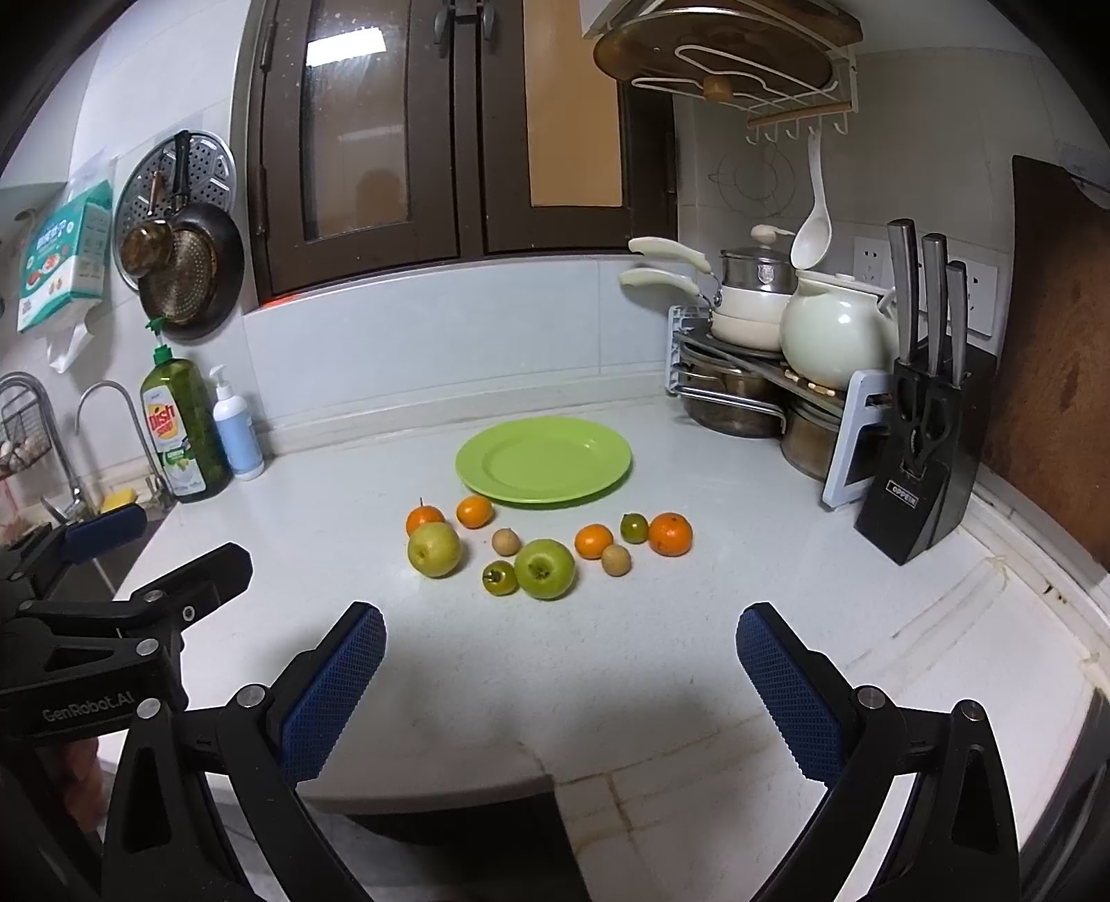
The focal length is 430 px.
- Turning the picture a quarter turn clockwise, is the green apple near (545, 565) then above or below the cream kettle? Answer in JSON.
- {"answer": "above"}
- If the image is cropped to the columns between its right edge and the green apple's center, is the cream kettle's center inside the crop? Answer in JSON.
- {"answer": "yes"}
